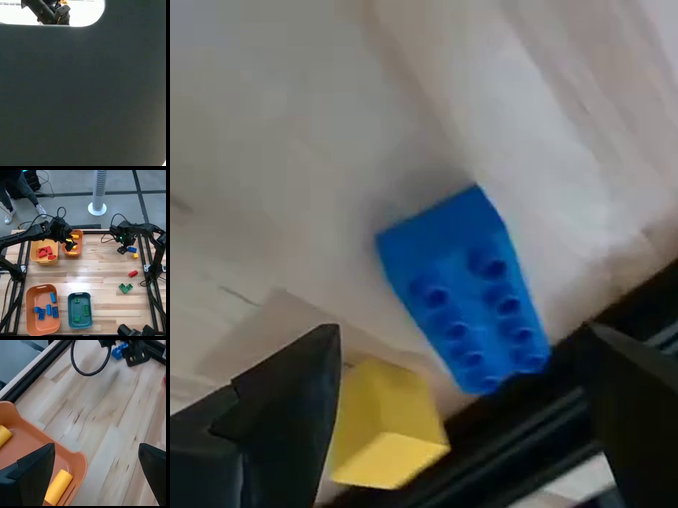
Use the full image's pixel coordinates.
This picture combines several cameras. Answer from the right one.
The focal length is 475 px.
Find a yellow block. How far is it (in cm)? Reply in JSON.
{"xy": [385, 428], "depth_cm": 14.6}
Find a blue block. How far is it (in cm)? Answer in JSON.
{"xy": [469, 298], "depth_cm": 12.5}
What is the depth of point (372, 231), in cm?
12.6
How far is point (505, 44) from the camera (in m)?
0.10
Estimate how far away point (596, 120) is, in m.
0.12
